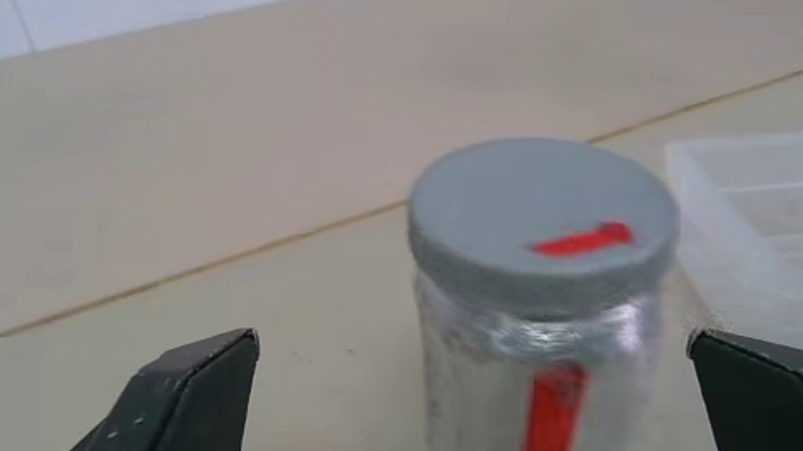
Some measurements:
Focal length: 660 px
> To keep a napkin apart from the silver cylindrical jar, which side of the photo, right or left, should it be placed on?
Options: left | right
left
> Would the silver cylindrical jar mostly fit inside a crop of the image's left half?
Options: no | yes
no
